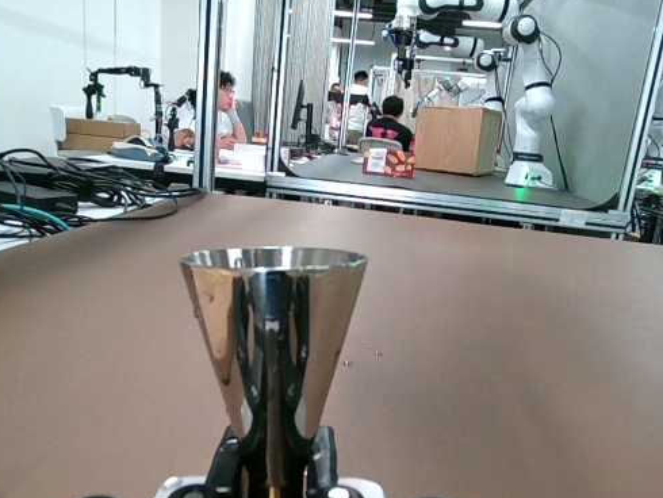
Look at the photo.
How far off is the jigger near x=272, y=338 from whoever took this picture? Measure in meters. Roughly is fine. 0.11 meters.
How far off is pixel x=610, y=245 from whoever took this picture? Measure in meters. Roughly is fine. 1.08 meters.
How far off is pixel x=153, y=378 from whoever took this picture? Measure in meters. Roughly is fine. 0.35 meters.
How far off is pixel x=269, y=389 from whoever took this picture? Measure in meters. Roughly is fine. 0.11 meters.
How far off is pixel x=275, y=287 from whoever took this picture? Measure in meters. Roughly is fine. 0.10 meters.
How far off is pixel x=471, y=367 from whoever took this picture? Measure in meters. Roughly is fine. 0.42 meters.
